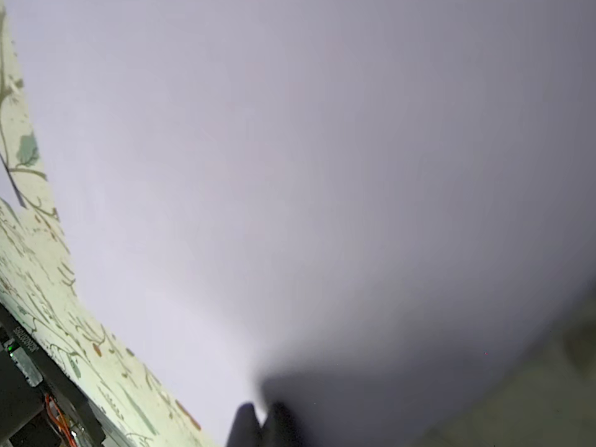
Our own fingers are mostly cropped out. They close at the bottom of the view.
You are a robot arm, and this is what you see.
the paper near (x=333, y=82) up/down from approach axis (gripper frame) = up by 77 millimeters
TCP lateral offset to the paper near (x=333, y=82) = right by 7 millimeters
